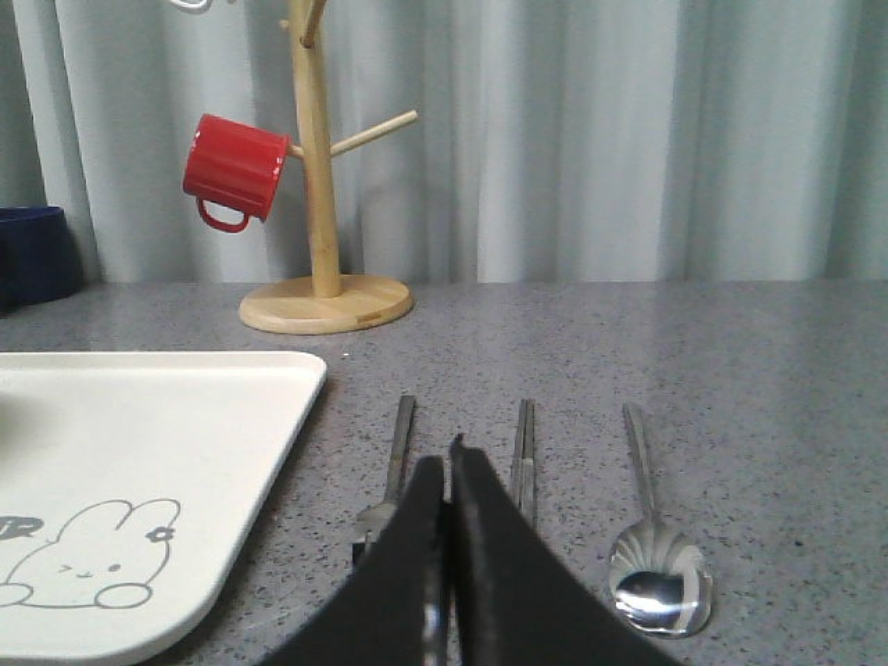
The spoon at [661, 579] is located 170 mm from the end effector's fingertips.
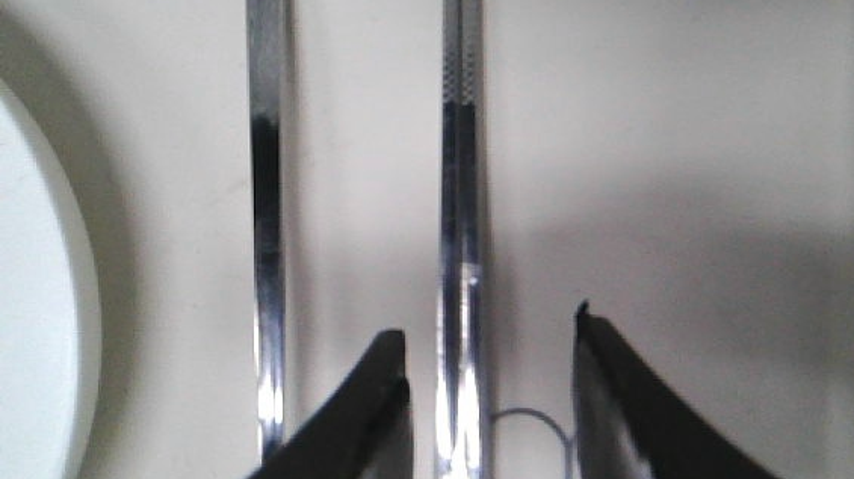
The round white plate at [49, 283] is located 119 mm from the end effector's fingertips.
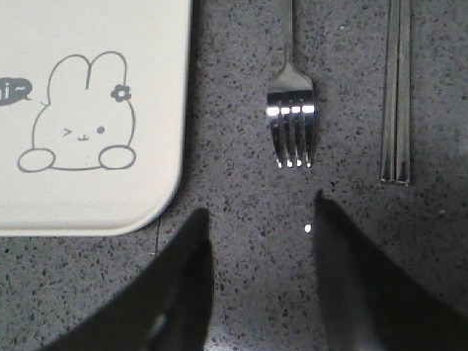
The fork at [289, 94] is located 147 mm from the end effector's fingertips.
